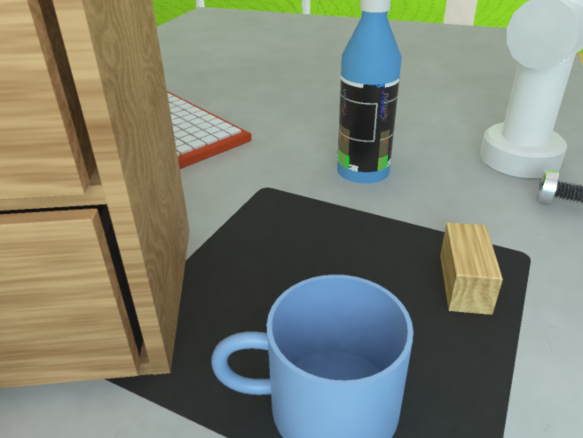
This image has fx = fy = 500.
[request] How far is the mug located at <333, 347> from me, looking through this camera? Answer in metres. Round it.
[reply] 0.38m
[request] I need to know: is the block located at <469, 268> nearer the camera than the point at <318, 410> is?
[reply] no
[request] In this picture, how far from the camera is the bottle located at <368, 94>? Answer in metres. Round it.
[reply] 0.52m
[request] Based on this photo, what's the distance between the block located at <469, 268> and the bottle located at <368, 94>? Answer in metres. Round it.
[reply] 0.22m
